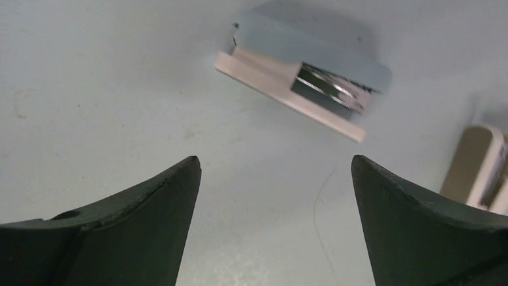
The stapler located at <299, 46> is on the left or the right of the end effector?
A. left B. right
Answer: B.
How far forward is the stapler located at <299, 46>, measured from the fingertips along where the gripper points?
A. 1.1 centimetres B. 5.3 centimetres C. 2.4 centimetres
Answer: B.
